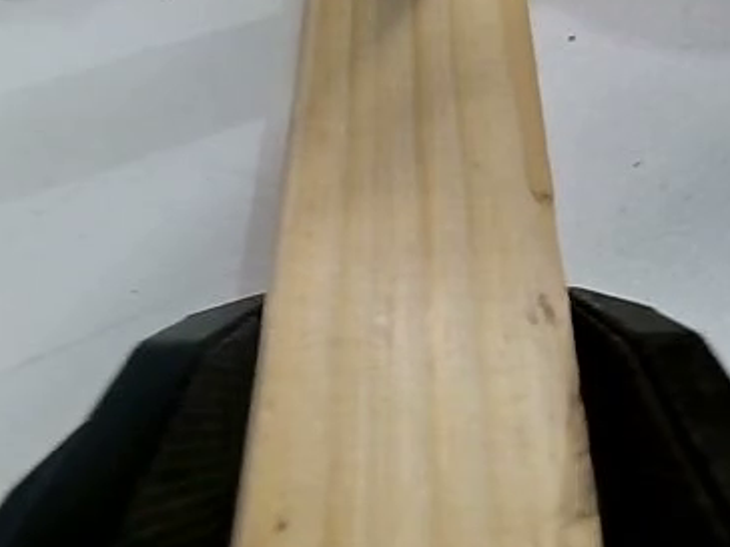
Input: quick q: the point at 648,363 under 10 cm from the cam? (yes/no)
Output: yes
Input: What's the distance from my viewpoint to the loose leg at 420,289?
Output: 7.7 cm
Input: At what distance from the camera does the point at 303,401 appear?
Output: 7.0 cm
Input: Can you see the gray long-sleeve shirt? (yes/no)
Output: no
